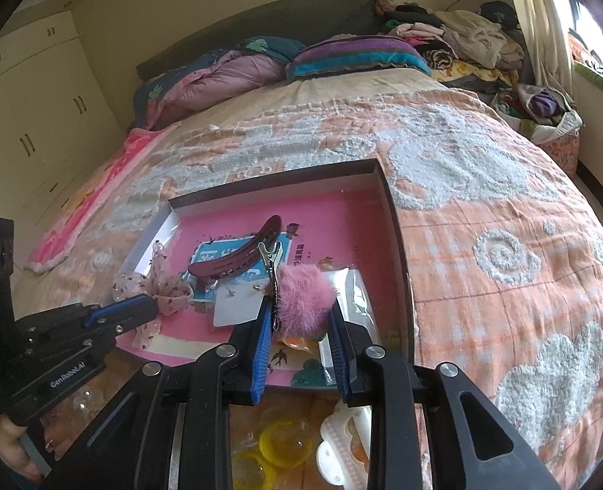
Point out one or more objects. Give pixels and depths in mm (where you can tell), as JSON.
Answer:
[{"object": "pink pom-pom hair clip", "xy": [302, 297], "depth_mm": 114}, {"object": "wardrobe", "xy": [33, 101]}]

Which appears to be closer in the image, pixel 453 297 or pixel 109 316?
pixel 109 316

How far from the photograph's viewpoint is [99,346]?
95mm

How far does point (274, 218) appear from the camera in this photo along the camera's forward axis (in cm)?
25.3

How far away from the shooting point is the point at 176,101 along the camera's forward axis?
1.00 m

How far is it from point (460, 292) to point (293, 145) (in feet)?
1.17

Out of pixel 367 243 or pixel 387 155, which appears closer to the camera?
pixel 367 243

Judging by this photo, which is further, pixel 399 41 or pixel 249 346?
pixel 399 41

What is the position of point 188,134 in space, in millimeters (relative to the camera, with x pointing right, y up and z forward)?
(-361, 354, 675)

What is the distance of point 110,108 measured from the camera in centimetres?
186.1

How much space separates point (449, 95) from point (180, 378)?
66.6cm

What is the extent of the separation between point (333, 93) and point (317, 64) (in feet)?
1.25

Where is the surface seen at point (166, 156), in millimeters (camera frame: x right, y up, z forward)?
(-389, 256, 602)

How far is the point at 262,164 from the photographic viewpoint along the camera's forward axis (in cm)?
39.6

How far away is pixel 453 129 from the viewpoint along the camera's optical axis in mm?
339

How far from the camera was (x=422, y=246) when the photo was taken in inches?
8.03

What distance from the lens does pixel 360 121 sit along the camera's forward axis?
43.4 cm

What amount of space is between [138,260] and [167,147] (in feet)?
2.01
